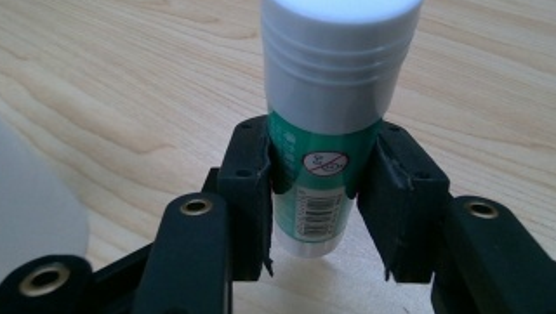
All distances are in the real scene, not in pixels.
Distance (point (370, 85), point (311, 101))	1.1 centimeters
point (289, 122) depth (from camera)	7.6 centimeters
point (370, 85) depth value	6.5 centimeters
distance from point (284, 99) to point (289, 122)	0.6 centimeters
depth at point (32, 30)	26.6 centimeters
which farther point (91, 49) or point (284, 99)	point (91, 49)
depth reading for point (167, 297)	5.3 centimeters
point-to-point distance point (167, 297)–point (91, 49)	24.1 centimeters
